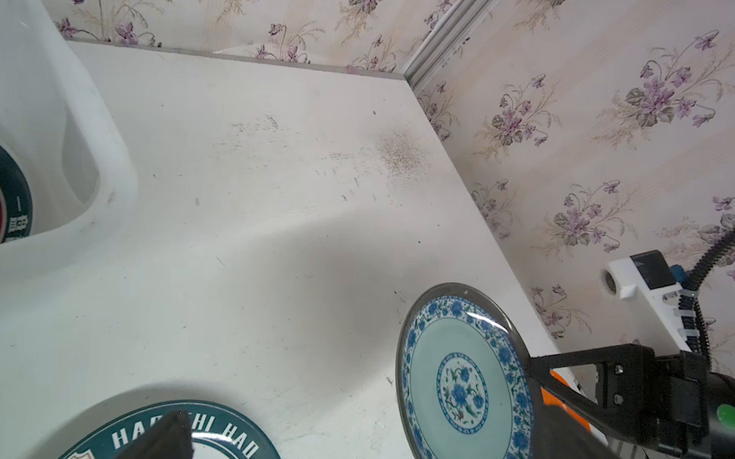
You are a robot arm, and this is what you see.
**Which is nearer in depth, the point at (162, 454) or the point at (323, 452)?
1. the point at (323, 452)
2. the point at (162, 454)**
2. the point at (162, 454)

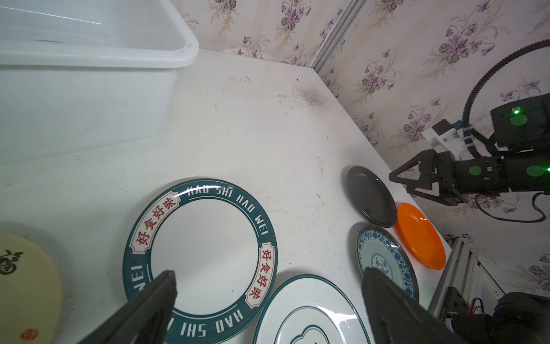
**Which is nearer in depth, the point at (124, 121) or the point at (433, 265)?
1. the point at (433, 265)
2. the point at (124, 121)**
2. the point at (124, 121)

